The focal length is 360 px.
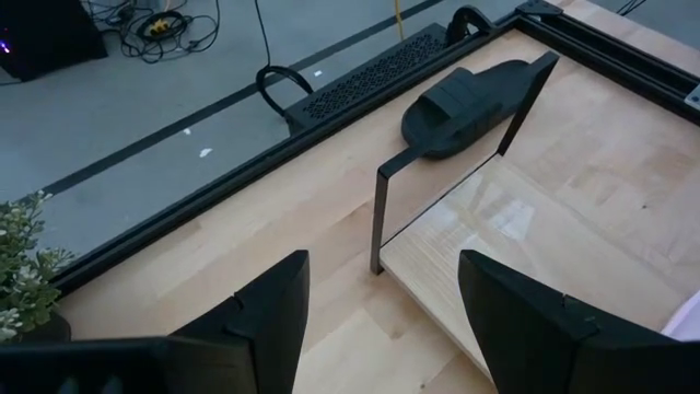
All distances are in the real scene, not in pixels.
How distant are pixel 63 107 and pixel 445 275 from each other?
215.1 cm

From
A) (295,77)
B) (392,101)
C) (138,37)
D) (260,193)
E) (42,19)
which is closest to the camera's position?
(260,193)

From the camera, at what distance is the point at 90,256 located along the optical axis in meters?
0.38

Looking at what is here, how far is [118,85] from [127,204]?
797 mm

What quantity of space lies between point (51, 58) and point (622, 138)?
2.52 meters

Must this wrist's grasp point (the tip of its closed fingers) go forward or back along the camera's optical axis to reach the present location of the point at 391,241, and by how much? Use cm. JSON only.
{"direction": "forward", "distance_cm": 24.5}

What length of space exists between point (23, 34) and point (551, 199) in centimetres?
244.7

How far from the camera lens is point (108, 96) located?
1.79m

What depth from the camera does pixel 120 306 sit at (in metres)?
0.36

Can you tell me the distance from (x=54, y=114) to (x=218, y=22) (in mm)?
1009

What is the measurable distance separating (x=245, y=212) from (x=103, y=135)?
1.63 meters

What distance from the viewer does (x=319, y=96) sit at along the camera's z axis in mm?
941

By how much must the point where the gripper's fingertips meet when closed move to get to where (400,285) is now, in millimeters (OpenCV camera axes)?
(36, 62, 231)

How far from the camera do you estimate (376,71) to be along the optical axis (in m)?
0.98

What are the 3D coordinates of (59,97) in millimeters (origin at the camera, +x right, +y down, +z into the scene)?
(-1499, -524, 1789)

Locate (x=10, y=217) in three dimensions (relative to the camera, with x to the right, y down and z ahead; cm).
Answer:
(-26.3, 1.3, 27.0)

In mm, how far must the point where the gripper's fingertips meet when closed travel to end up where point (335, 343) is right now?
266

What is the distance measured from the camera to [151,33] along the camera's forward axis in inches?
79.60

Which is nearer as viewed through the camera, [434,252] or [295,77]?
[434,252]

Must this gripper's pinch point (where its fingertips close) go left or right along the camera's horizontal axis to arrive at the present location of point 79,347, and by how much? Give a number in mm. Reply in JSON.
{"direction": "left", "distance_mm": 37}

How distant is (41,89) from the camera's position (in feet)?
5.99

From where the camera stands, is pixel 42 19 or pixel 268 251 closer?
pixel 268 251

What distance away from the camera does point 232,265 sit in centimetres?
38.8

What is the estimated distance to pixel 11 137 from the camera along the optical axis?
164.8cm

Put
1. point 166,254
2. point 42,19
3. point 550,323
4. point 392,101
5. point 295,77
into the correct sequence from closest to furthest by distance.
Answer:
point 550,323, point 166,254, point 392,101, point 295,77, point 42,19

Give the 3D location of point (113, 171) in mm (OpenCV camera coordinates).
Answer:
(-1043, -127, 1526)

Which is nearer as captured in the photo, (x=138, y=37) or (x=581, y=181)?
(x=581, y=181)
